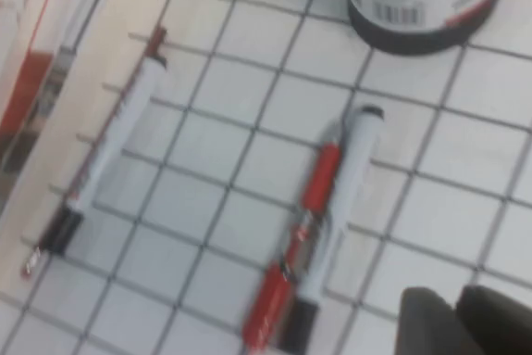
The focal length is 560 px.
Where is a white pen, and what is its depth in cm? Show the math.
Pixel: (363, 132)
Edge pixels: (288, 352), (371, 106)
Span in pixels = sqrt((371 - 288)^2 + (352 - 106)^2) = 260 px
Physical span ≈ 14.8 cm
Distance from the camera = focal length * physical span / span in pixels = 560 * 14.8 / 260 = 31.9 cm
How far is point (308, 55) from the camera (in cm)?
34.9
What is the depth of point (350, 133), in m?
0.328
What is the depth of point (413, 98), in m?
0.322
